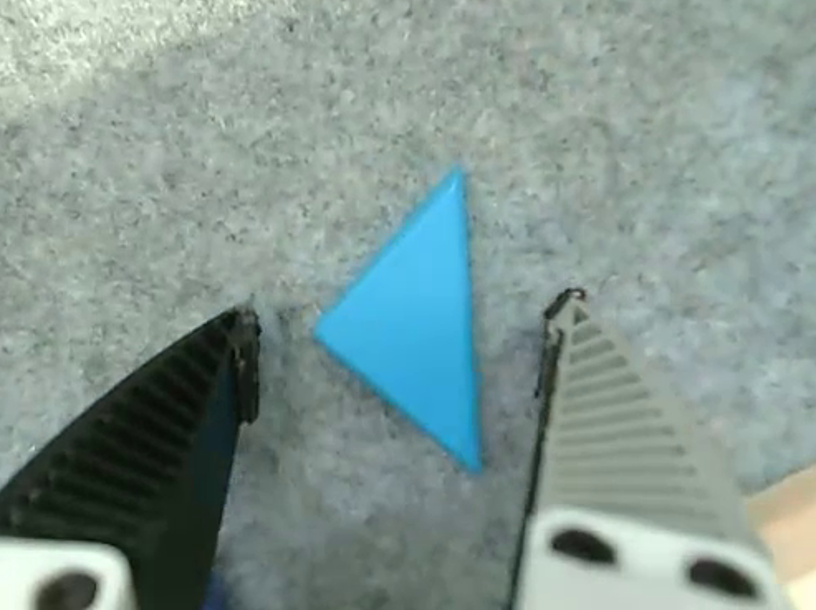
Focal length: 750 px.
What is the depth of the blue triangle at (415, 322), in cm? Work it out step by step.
Physical size ~ 2.4 cm
Endpoints: (314, 328), (471, 320)
Apparent size = sqrt((471 - 314)**2 + (328 - 320)**2) = 157 px
Depth = focal length * physical size / apparent size = 750 * 2.4 / 157 = 11.5 cm
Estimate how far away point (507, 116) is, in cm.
11.7
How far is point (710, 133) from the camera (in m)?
0.114
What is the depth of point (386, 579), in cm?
12.9
